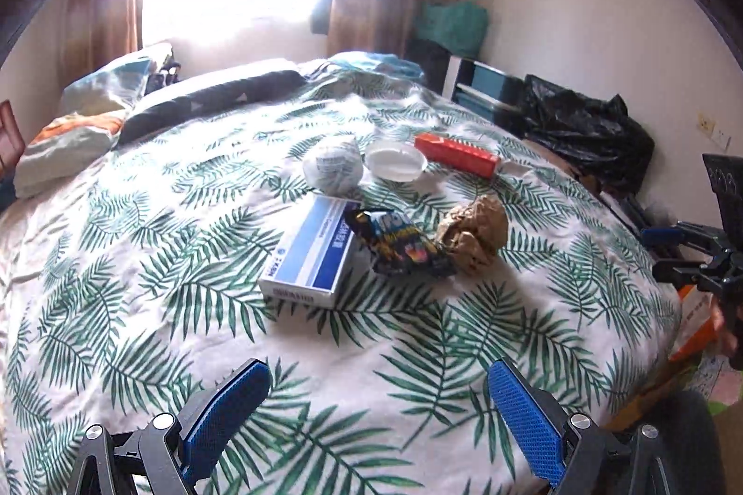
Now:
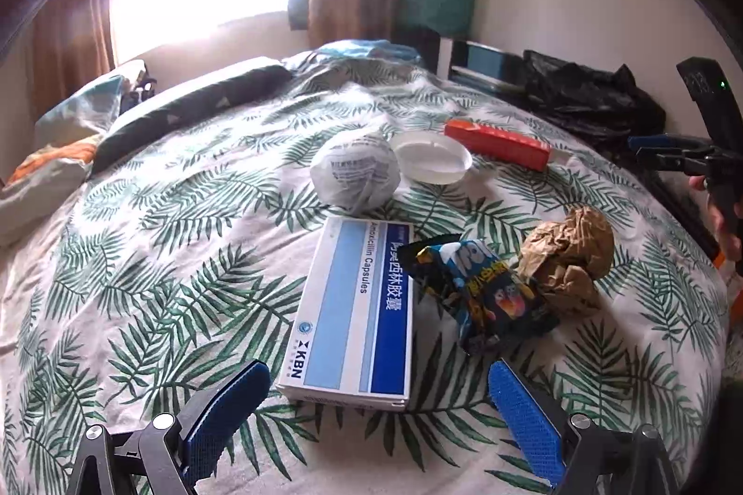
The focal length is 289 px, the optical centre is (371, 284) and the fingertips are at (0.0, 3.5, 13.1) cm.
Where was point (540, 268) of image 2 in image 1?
[444, 235]
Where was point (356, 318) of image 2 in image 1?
[313, 249]
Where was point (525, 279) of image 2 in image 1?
[432, 241]
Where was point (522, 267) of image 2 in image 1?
[436, 235]
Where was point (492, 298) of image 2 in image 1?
[403, 248]
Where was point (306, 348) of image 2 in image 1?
[279, 262]
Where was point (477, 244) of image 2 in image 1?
[399, 215]
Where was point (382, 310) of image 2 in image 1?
[329, 247]
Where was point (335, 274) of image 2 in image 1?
[305, 226]
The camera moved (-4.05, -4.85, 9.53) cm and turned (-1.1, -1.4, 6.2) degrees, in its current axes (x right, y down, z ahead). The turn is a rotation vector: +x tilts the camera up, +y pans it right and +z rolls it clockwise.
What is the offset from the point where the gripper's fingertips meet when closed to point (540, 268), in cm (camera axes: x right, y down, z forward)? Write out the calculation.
Match in image 1: (444, 235)
Lens distortion: too large to triangulate
Depth by eye ≈ 16.7 cm
Right of the camera ≈ 11.1 cm
Down from the camera ≈ -1.1 cm
Offset = (right, down, depth) − fingertips = (11.1, -1.1, 16.7) − (0.0, 3.5, 13.1) = (11.1, -4.6, 3.6) cm
Would the fingertips close on that exact spot? no
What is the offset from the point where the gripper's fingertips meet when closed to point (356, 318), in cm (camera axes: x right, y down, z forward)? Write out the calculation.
Match in image 1: (313, 249)
Lens distortion: small
Without the rotation = (313, 249) rotated by (1.1, 1.4, -6.2) degrees = (316, 250)
Parallax in y = 250 − 318 = -68 px
Pixels from centre = 250 − 284 = -34 px
Depth = (focal length × move down − pixels from centre × move ahead) ÷ parallax = (289 × (-4.85) − (-34) × 9.53) ÷ (-68) = (-1401.65 − (-324.02)) ÷ (-68) = -1077.63 ÷ (-68) = 15.8 cm
Right of the camera = (x − centre x) × depth ÷ focal length = (356 − 371) × 15.8 ÷ 289 = -0.8 cm
Down from the camera = (y − centre y) × depth ÷ focal length = (318 − 284) × 15.8 ÷ 289 = 1.9 cm
Offset = (right, down, depth) − fingertips = (-0.8, 1.9, 15.8) − (0.0, 3.5, 13.1) = (-0.8, -1.6, 2.7) cm
Would the fingertips close on that exact spot? no
